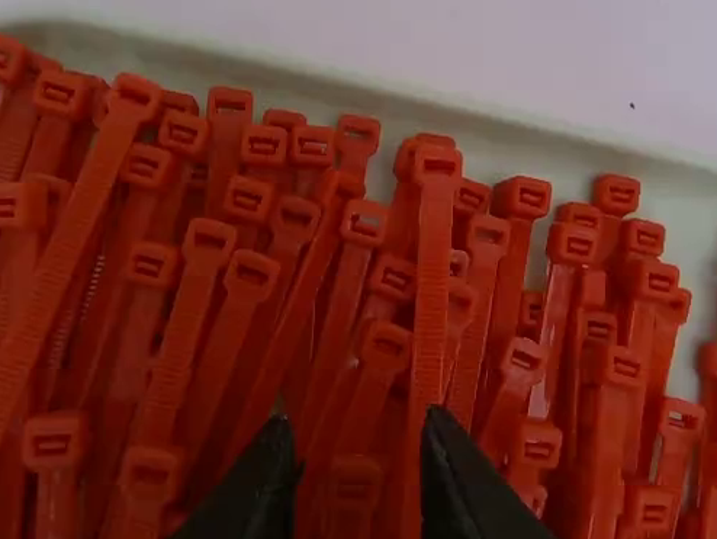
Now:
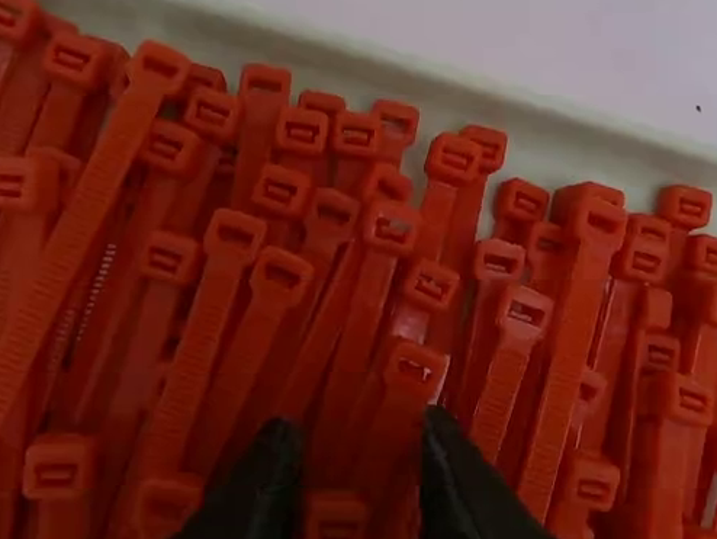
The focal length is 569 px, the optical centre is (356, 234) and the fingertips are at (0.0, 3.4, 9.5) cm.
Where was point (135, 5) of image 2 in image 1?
[113, 41]
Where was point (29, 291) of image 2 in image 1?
[28, 301]
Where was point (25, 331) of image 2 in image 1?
[26, 338]
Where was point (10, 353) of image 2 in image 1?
[13, 358]
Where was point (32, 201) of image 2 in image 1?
[25, 221]
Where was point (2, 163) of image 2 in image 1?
out of view
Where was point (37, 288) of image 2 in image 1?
[34, 298]
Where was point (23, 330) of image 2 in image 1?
[24, 337]
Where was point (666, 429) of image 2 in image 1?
[604, 394]
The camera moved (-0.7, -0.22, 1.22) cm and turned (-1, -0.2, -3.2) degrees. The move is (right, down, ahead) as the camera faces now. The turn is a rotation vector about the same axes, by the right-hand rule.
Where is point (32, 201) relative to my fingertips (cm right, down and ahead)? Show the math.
In image 1: (25, 221)
Lens distortion: small
Corrected for the turn = (25, 221) rotated by (1, 0.2, 3.2) degrees = (29, 193)
Disparity in y = 193 - 201 = -8 px, too small to triangulate
Depth ≈ 8.5 cm
Right of the camera = (x - centre x) * depth / focal length = (32 - 356) * 8.5 / 569 = -4.8 cm
Down from the camera = (y - centre y) * depth / focal length = (201 - 234) * 8.5 / 569 = -0.5 cm
Offset = (right, down, depth) - fingertips = (-4.8, -0.5, 8.5) - (0.0, 3.4, 9.5) = (-4.8, -3.9, -1.0) cm
Between the fingers? no
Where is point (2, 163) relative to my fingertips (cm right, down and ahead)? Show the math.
In image 1: out of view, so can't triangulate
Depth ≈ 8.5 cm
Right of the camera = (x - centre x) * depth / focal length = (2 - 356) * 8.5 / 569 = -5.3 cm
Down from the camera = (y - centre y) * depth / focal length = (163 - 234) * 8.5 / 569 = -1.1 cm
Offset = (right, down, depth) - fingertips = (-5.3, -1.1, 8.5) - (0.0, 3.4, 9.5) = (-5.3, -4.5, -1.0) cm
Between the fingers? no
